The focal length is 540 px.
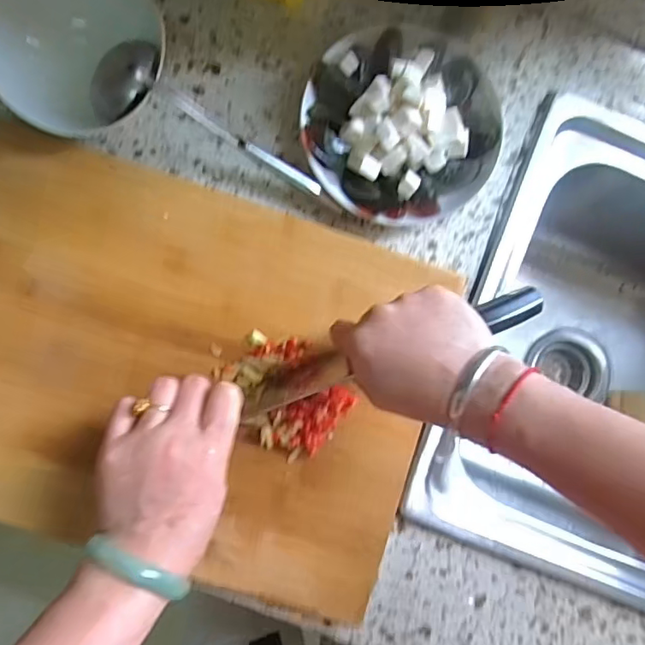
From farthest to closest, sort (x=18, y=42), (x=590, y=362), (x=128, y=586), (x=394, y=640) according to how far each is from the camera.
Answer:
(x=590, y=362) > (x=394, y=640) > (x=18, y=42) > (x=128, y=586)

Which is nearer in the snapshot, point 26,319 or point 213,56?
point 26,319

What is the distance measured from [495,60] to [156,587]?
0.491 meters

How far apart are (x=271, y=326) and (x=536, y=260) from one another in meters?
0.409

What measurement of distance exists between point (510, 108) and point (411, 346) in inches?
11.10

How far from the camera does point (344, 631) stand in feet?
1.446

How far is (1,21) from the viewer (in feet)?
1.287

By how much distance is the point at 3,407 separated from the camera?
40.4cm

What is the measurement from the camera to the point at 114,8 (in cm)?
41.5

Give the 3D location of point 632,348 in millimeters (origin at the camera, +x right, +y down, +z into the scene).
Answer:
(399, 34, 696)

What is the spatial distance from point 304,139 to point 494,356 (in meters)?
0.231

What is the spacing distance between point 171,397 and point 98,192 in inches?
7.42

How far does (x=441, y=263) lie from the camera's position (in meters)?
0.469

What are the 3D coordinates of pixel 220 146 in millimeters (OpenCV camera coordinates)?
(-87, -150, 461)

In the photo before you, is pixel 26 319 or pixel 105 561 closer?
pixel 105 561

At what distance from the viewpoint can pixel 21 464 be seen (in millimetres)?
408

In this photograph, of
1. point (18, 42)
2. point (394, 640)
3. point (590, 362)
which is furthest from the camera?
point (590, 362)

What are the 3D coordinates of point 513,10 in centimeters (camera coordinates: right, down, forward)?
(17.2, -28.1, 48.7)

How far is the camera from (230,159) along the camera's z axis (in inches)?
18.16

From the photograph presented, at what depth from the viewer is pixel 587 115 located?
1.579ft

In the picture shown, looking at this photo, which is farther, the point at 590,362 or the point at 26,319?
the point at 590,362

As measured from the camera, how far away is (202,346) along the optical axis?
0.422 metres

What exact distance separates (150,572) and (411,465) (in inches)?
8.45
